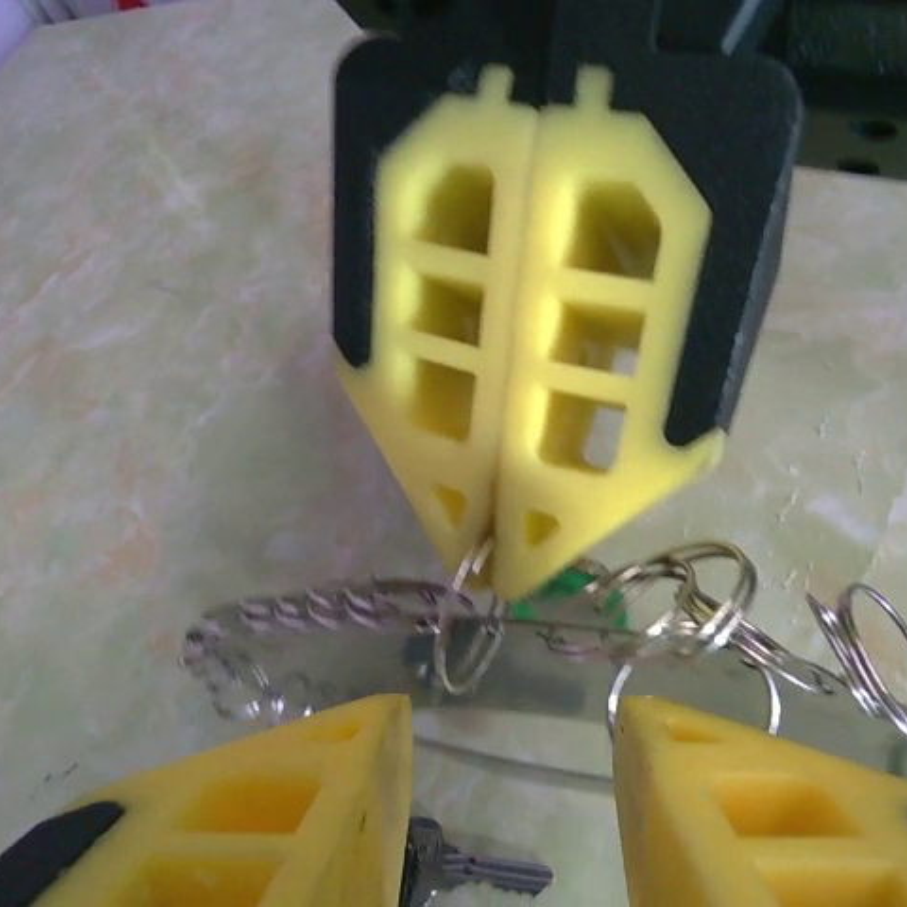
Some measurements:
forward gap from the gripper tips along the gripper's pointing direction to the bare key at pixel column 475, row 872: 0.06 meters
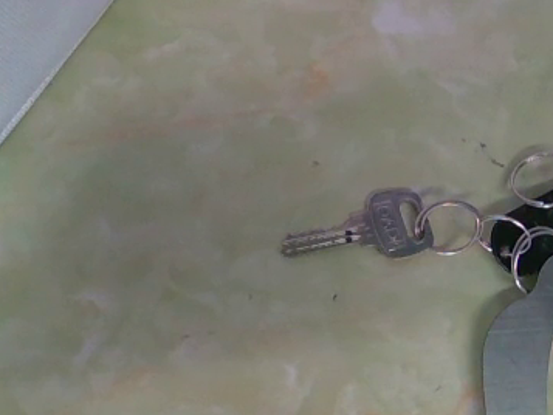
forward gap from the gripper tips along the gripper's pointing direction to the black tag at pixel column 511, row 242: 0.10 meters
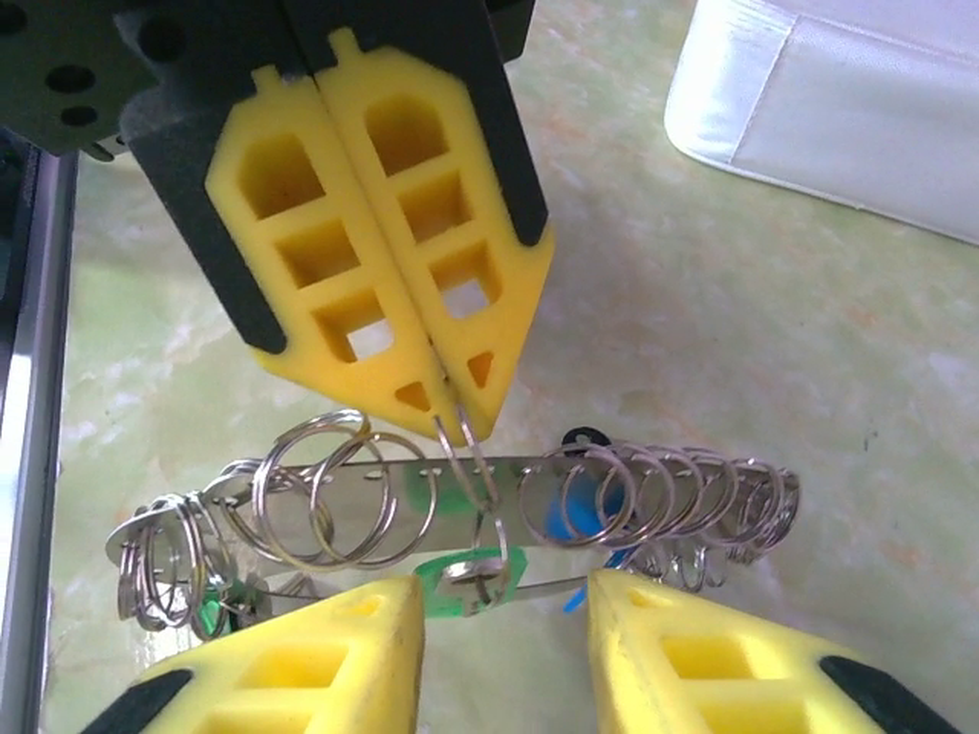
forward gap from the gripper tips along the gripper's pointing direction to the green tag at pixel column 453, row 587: 0.02 meters
